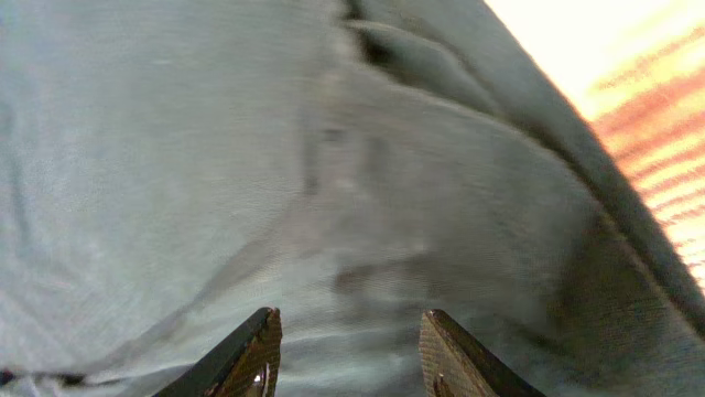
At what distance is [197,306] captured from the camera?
0.581 feet

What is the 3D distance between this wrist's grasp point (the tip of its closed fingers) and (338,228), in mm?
38

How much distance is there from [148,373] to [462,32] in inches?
9.97

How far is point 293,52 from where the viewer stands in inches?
4.52

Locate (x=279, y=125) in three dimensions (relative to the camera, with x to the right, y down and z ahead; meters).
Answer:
(-0.024, -0.025, 0.125)

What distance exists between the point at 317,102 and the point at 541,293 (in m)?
0.087

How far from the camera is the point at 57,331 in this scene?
275mm

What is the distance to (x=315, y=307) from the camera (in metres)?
0.140

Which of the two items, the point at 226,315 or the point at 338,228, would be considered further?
the point at 226,315

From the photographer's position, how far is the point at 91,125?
18.0 cm

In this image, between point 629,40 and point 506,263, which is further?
point 506,263

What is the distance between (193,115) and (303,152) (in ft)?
0.178

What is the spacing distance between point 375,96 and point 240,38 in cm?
5.4

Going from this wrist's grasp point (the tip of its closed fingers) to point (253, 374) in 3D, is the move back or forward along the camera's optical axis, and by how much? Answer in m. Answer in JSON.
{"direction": "back", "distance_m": 0.020}

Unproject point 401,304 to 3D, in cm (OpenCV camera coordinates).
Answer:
(1.8, 3.6, 12.1)

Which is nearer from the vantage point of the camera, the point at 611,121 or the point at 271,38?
the point at 611,121

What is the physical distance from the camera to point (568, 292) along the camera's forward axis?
3.74 inches

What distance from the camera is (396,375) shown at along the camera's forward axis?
13.0 cm

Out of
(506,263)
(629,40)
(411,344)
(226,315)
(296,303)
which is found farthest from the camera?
(226,315)

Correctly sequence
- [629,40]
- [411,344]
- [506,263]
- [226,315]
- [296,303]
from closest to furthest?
[629,40], [506,263], [411,344], [296,303], [226,315]

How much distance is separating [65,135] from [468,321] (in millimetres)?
222

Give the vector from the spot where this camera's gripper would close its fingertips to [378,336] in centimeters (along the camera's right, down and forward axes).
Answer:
(1.1, 1.6, 3.4)

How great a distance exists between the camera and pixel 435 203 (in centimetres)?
10.6

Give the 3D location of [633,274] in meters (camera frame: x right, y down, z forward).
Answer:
(0.070, 0.019, 0.087)

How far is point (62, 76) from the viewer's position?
0.593ft

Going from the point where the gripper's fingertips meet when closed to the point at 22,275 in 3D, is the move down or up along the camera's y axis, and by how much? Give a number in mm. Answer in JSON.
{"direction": "down", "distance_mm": 26}

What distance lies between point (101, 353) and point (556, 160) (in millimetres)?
298
